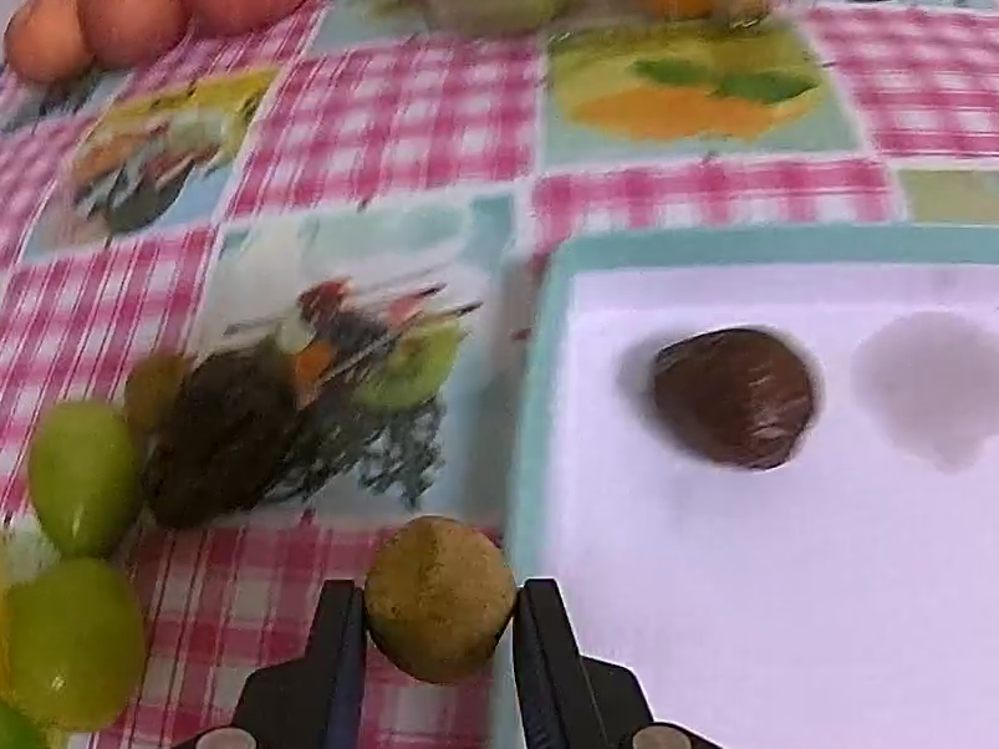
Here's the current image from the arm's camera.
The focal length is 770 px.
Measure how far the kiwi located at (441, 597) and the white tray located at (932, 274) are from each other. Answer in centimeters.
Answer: 16.5 cm.
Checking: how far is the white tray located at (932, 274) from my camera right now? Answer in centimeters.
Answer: 17.4 cm.
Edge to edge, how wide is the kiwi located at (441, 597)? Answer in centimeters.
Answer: 2.2 cm.
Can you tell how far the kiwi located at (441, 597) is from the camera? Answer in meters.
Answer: 0.106 m.
